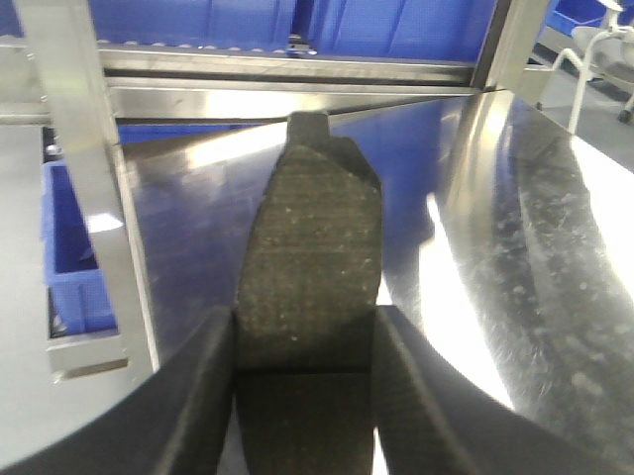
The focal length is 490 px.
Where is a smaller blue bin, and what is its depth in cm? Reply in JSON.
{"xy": [73, 276], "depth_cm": 80.0}
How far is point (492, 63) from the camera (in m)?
0.756
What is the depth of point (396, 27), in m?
0.757
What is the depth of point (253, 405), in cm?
11.5
